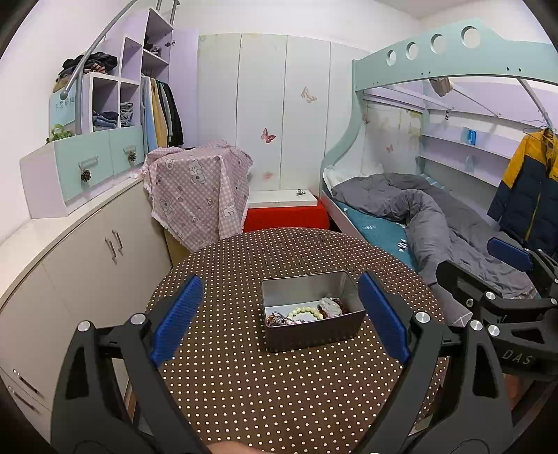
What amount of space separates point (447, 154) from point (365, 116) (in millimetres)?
867

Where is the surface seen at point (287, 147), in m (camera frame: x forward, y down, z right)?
(1.790, -0.591, 0.067)

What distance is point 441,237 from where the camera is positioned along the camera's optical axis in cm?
78.1

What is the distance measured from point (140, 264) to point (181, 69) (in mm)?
1479

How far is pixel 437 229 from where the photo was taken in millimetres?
816

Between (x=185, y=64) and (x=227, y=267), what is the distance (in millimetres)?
1700

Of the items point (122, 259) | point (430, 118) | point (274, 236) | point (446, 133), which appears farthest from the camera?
point (430, 118)

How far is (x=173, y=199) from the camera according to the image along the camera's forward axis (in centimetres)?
112.3

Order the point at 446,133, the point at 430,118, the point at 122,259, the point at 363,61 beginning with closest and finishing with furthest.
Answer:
the point at 122,259 → the point at 363,61 → the point at 446,133 → the point at 430,118

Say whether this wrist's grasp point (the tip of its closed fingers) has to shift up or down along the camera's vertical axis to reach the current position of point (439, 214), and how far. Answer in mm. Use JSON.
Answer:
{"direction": "up", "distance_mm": 41}

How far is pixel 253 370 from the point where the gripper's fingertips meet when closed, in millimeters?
206

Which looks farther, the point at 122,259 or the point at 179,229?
the point at 179,229

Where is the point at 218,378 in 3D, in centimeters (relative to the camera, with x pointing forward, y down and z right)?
(21.8, 21.6, -8.1)

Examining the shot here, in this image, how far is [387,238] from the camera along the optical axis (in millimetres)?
1098

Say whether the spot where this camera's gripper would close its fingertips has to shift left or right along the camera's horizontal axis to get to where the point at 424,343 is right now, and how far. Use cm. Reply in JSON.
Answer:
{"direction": "right", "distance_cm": 5.3}

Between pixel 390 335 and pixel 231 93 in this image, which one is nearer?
pixel 390 335

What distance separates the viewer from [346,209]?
147.5 centimetres

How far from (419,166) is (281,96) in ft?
5.258

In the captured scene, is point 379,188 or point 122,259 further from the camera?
point 379,188

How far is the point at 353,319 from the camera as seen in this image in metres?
0.256

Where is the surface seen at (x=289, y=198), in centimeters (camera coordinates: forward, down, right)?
(174.2, -14.5, 8.0)

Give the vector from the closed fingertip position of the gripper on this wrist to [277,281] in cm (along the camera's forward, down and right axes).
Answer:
(19.1, 6.6, -0.3)

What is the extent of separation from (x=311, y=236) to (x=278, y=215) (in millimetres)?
1082

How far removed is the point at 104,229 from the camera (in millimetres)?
654

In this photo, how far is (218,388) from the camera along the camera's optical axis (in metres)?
0.204

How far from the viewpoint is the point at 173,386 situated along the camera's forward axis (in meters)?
0.193

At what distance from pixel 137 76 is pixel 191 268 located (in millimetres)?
1263
